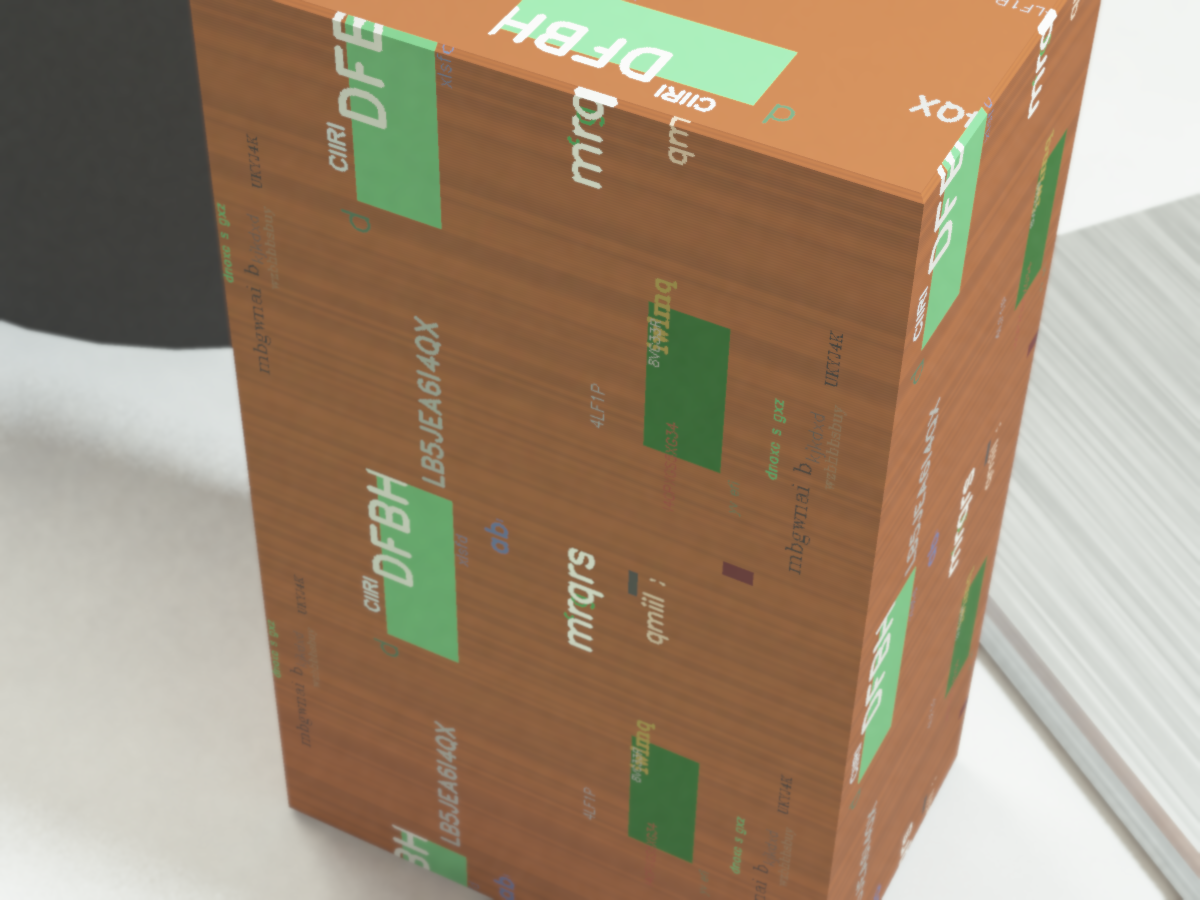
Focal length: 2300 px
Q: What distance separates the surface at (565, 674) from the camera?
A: 34.1 centimetres.
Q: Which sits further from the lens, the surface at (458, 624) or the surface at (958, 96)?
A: The surface at (458, 624).
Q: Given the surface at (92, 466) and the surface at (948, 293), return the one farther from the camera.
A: The surface at (92, 466).
